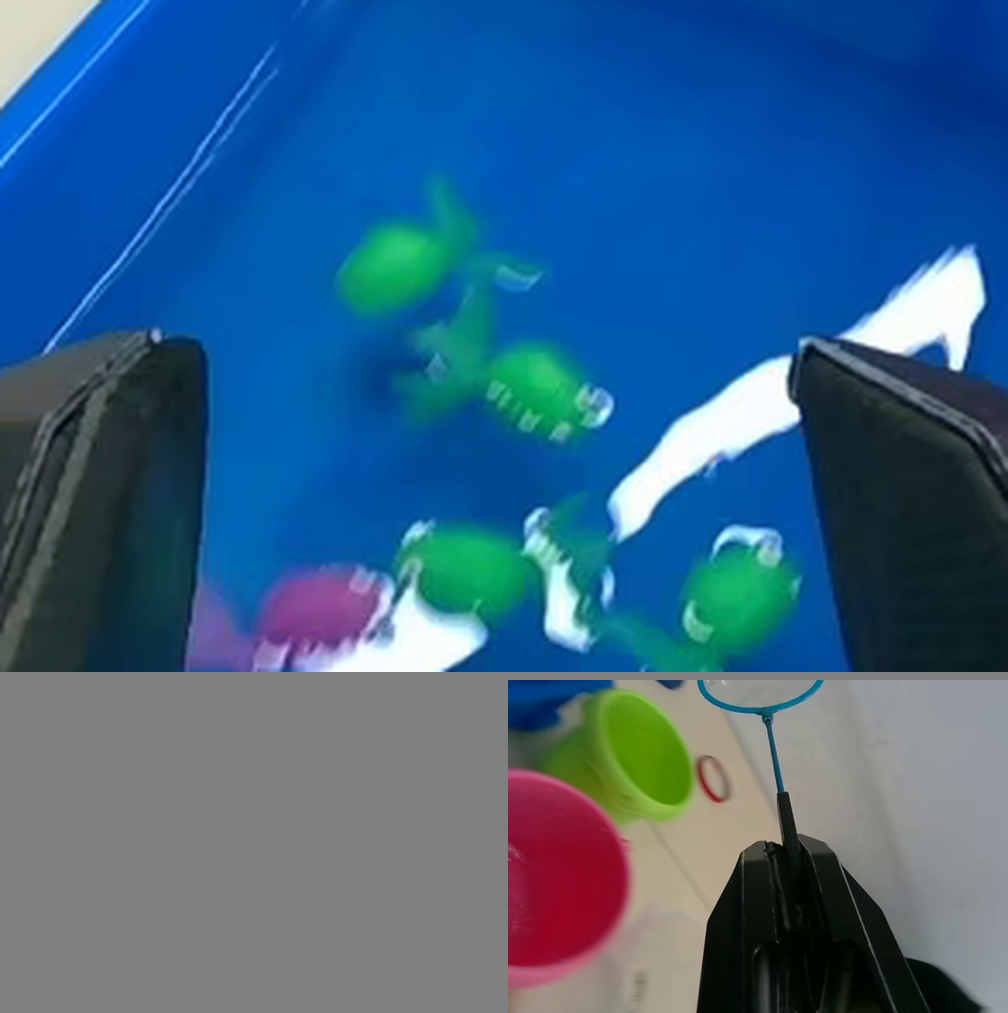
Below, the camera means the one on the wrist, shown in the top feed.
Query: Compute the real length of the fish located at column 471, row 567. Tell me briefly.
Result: My estimate is 0.022m.
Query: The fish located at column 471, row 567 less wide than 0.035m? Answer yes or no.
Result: Yes
